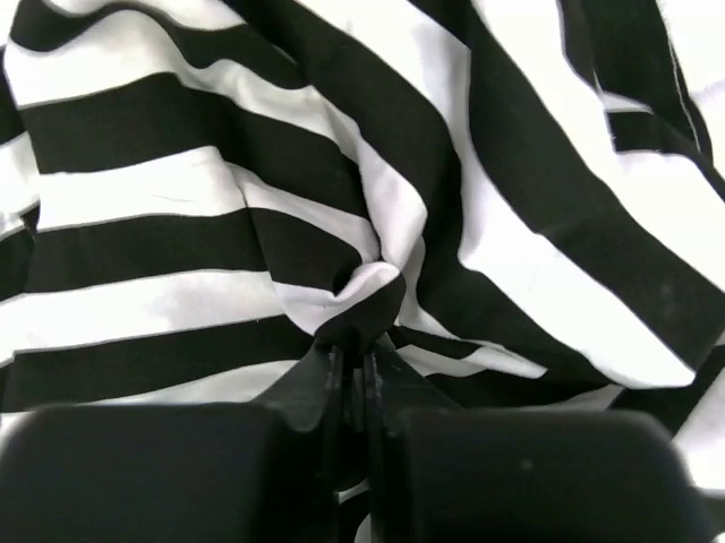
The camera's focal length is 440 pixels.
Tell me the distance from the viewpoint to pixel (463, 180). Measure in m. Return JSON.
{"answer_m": 0.119}
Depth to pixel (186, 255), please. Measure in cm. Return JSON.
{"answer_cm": 12.0}
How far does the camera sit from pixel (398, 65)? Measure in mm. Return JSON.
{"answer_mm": 115}
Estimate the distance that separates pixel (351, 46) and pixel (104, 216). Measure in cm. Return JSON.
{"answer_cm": 8.1}
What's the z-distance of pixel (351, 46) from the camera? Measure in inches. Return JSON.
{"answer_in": 4.5}
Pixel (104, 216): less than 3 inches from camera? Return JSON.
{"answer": false}
